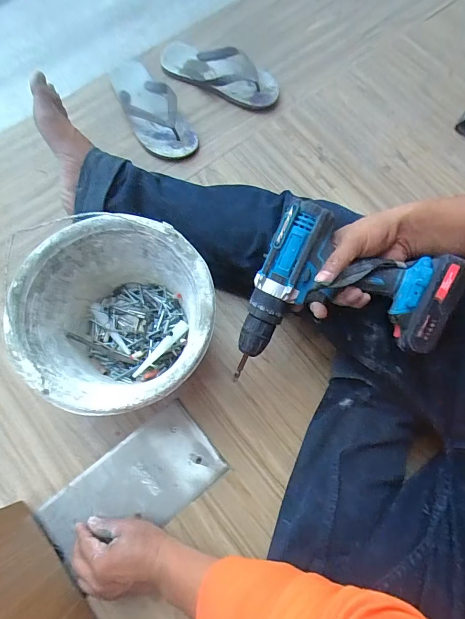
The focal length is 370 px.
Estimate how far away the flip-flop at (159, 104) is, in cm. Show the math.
Edge pixels: (126, 61), (179, 160)
Physical span ≈ 21.6 cm
Apparent span = √((179 − 126)² + (160 − 61)²) = 112 px
Distance = focal length × physical span ÷ apparent span = 370 × 21.6 ÷ 112 = 71.4 cm
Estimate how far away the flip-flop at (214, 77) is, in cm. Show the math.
Edge pixels: (166, 46), (279, 95)
Physical span ≈ 24.8 cm
Apparent span = √((279 − 166)² + (95 − 46)²) = 123 px
Distance = focal length × physical span ÷ apparent span = 370 × 24.8 ÷ 123 = 74.6 cm
